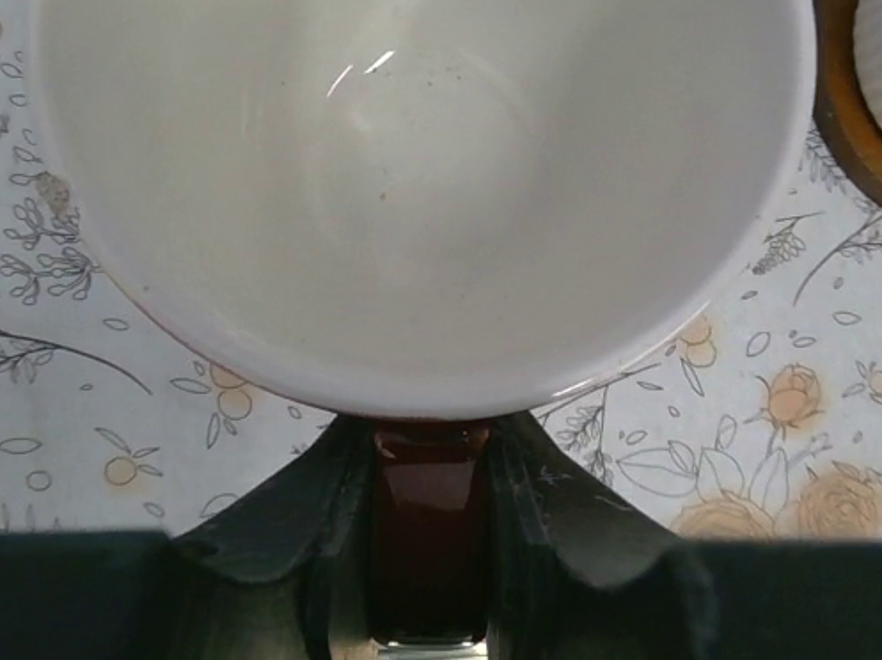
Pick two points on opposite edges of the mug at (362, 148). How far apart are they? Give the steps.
True span ≈ 10.0 cm
Opposite edges: (48, 148), (797, 148)
Span in the image = 797 - 48 = 749 px
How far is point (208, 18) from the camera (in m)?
0.125
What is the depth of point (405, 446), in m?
0.109
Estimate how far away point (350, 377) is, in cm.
9.8
